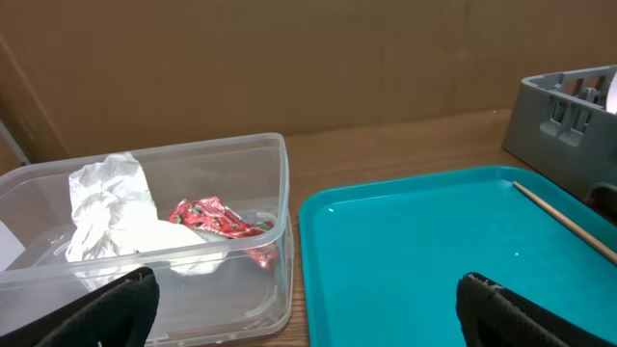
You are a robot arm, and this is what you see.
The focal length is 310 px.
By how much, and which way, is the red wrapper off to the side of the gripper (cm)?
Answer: My estimate is 11.6 cm left.
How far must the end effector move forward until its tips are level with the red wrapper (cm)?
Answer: 22.2 cm.
